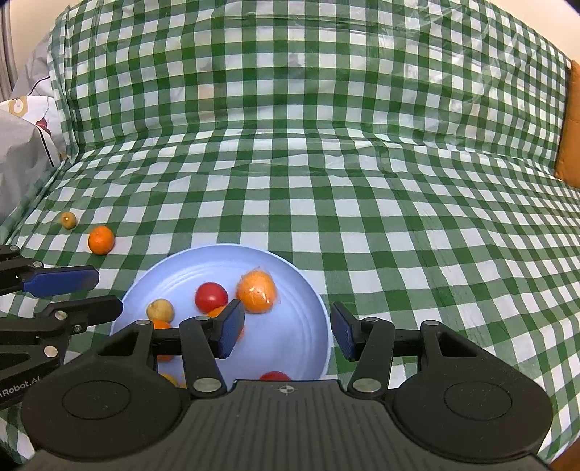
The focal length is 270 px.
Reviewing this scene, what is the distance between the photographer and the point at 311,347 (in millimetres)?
221

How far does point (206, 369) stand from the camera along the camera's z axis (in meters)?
0.063

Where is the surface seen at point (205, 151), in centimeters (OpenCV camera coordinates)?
(-14.7, -16.3, 45.4)

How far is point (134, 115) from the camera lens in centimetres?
47.5

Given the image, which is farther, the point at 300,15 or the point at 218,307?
the point at 300,15

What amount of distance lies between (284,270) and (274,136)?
0.314 meters

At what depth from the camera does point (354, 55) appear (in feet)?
1.418

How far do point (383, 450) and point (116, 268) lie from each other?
0.336m

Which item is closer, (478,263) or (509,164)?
(478,263)

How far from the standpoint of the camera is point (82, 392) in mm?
42

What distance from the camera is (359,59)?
0.436 meters

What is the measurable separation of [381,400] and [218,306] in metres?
0.202

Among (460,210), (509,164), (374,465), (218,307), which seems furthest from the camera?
(509,164)

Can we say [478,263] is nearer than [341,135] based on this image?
Yes

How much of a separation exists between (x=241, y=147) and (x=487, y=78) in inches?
23.55

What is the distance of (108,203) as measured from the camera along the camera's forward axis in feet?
1.180

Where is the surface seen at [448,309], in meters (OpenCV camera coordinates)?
(0.177, 0.072, 0.253)

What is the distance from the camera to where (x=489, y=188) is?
1.387 ft

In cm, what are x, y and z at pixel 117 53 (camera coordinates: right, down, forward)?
(-35.7, -40.0, 38.2)

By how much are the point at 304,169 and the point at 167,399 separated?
1.317ft

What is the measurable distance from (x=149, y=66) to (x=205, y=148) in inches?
9.12

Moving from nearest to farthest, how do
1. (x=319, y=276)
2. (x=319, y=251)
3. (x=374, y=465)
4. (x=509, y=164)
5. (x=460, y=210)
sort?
1. (x=374, y=465)
2. (x=319, y=276)
3. (x=319, y=251)
4. (x=460, y=210)
5. (x=509, y=164)

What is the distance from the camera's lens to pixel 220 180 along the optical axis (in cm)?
39.6
